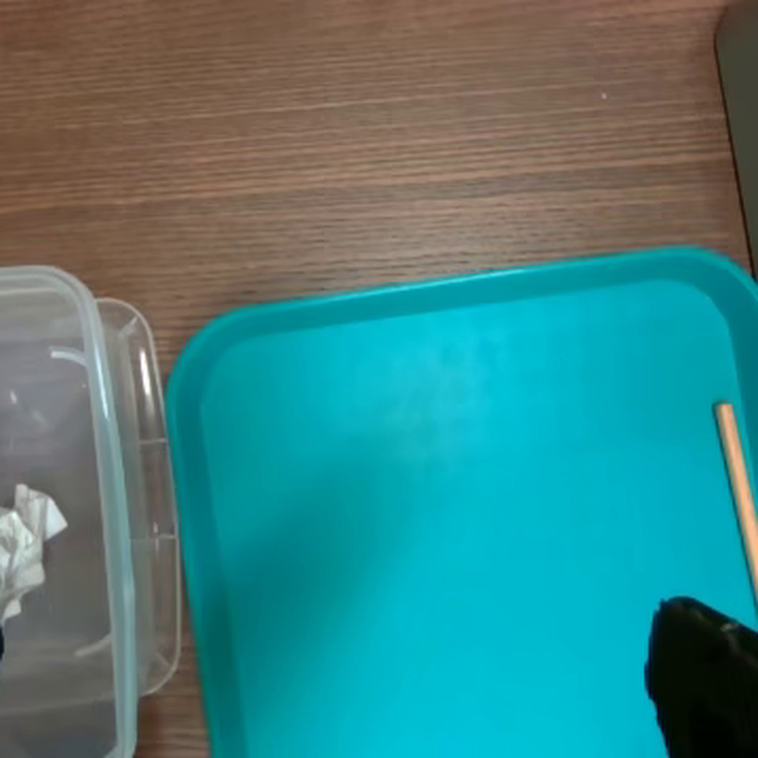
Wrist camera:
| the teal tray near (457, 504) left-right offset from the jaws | Right by 0.066 meters |
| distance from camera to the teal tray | 0.341 meters |
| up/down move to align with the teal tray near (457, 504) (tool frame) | Down by 0.133 meters |
